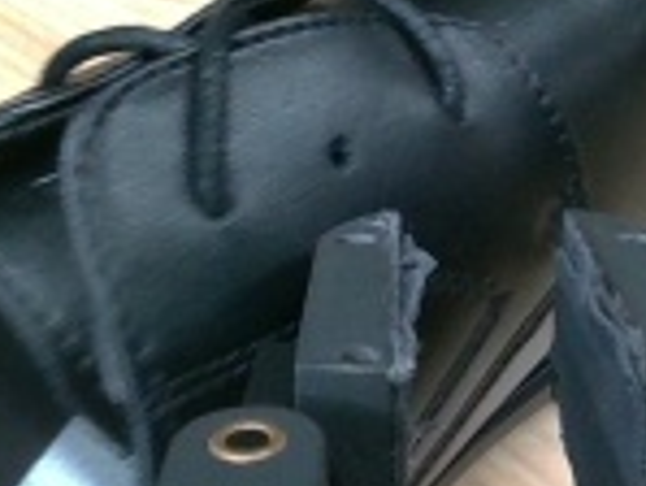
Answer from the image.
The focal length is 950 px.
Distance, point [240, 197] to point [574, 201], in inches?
It's about 1.9 in.
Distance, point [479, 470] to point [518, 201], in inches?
It's about 3.3 in.
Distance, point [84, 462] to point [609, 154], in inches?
It's about 3.2 in.
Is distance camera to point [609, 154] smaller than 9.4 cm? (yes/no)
no
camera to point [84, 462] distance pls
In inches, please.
Maybe 4.2 in.
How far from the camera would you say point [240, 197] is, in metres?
That's 0.110 m.
